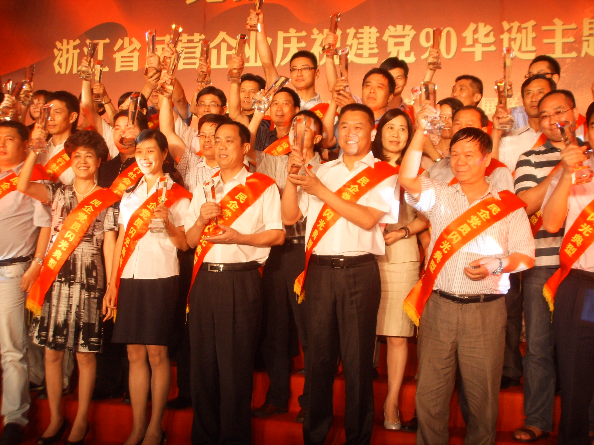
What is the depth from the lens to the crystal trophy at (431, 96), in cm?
350.0
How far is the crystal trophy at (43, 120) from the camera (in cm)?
406.0
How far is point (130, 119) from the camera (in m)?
4.164
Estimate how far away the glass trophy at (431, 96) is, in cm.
350.0
